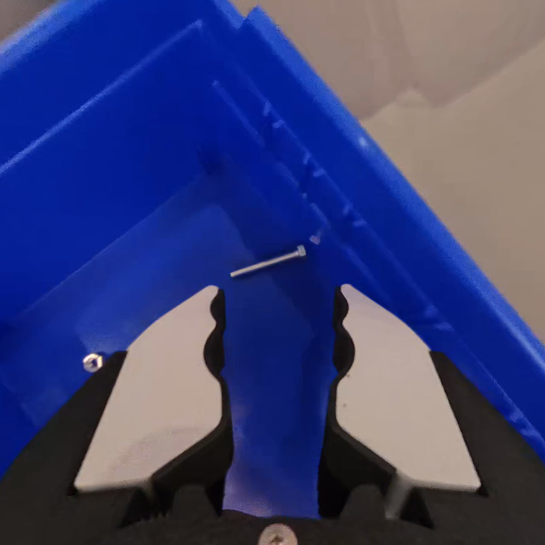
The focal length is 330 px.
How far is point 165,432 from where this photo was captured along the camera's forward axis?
0.219 feet

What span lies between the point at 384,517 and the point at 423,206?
7.8 cm

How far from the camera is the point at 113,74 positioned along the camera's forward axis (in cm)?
13.1

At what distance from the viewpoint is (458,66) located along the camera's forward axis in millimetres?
214

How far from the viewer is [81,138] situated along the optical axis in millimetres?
141

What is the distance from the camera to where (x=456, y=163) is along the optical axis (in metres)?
0.205

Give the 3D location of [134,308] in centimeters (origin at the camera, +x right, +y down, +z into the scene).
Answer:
(-8.0, 2.3, 19.6)

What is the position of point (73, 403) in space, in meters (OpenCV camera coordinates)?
(-0.045, 0.031, 0.074)

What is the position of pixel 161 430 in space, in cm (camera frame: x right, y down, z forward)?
(-2.3, 3.4, 6.7)

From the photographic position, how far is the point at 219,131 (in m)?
0.187

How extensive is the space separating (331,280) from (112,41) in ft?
0.447

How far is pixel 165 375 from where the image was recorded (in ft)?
0.269

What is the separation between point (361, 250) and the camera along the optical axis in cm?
13.6

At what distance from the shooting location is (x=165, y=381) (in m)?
0.080

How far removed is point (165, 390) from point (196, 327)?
0.025m

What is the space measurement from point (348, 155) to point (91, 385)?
0.096 meters

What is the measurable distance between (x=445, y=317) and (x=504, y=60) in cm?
19.0
